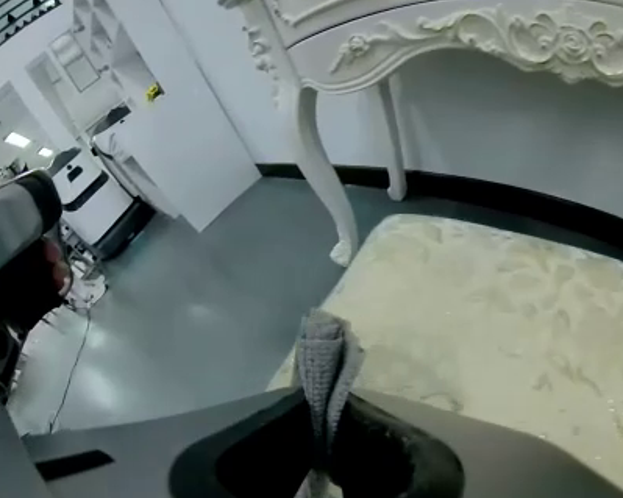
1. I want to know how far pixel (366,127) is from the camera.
roughly 83.9 cm
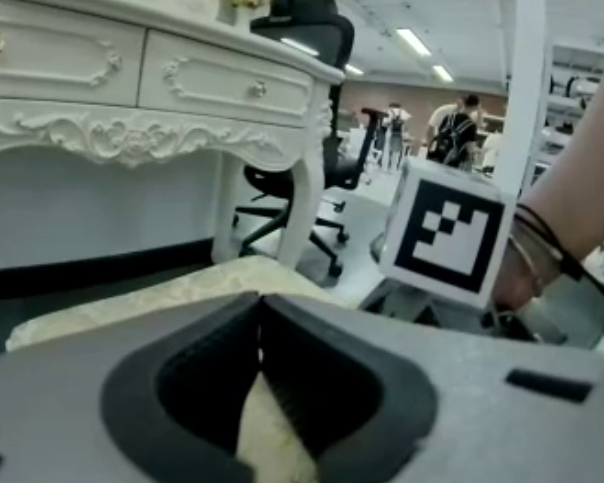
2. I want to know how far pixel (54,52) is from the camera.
roughly 19.8 cm
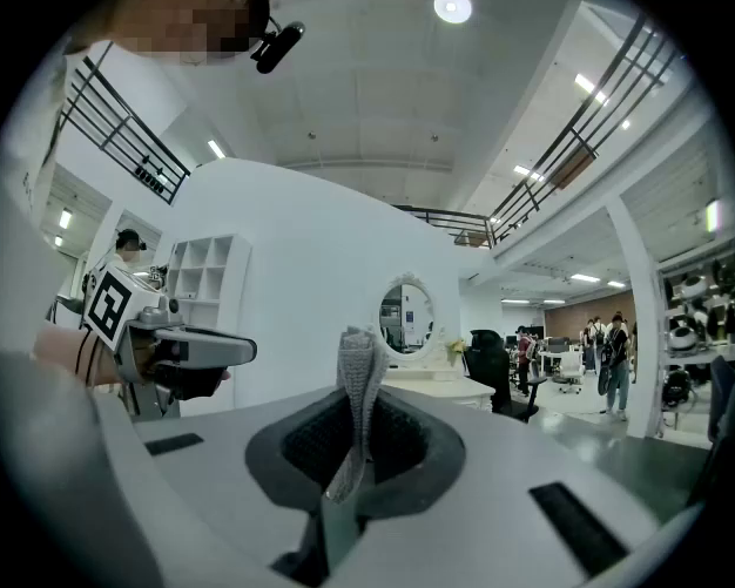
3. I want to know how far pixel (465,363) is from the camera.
roughly 136.1 cm
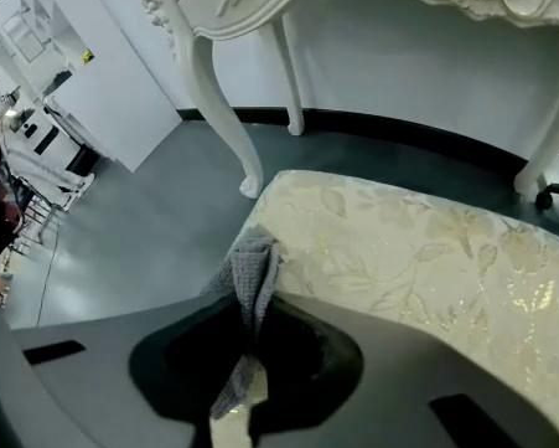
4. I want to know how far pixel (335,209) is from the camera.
roughly 13.0 cm
